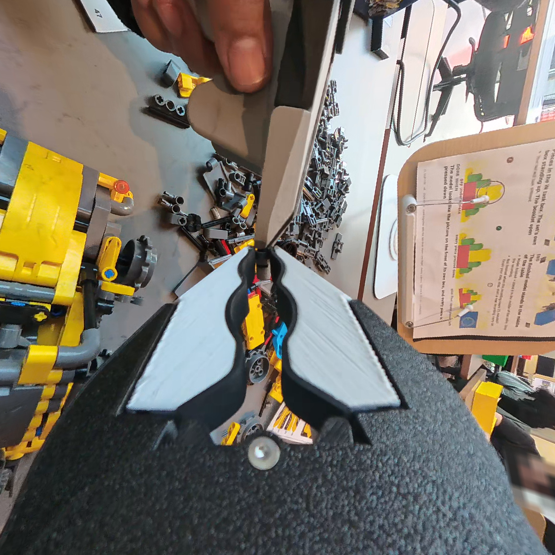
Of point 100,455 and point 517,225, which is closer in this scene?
point 100,455

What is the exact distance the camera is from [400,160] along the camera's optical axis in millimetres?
519

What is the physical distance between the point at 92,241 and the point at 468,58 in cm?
284.7

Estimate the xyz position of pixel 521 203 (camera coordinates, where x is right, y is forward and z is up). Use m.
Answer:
(0.312, 0.370, 0.095)

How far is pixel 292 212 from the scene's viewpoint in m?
0.14

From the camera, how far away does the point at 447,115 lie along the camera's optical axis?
2288 mm

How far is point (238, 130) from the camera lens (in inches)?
4.91

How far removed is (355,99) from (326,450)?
44.0 cm

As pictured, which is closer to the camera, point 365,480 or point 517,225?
point 365,480

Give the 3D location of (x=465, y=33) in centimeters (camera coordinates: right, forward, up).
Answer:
(128.3, 196.1, 168.7)

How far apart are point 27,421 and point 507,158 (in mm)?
491

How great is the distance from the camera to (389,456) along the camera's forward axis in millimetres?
53

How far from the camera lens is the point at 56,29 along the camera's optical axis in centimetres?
15.1

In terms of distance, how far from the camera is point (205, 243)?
236mm

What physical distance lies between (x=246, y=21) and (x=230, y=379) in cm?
12.8

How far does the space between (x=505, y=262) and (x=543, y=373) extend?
5446mm

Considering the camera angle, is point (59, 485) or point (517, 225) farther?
point (517, 225)

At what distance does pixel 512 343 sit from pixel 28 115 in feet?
2.06

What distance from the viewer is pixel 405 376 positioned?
73 millimetres

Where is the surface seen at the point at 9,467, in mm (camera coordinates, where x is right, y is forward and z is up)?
(-132, 129, -93)

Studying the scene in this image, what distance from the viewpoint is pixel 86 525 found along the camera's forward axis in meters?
0.04
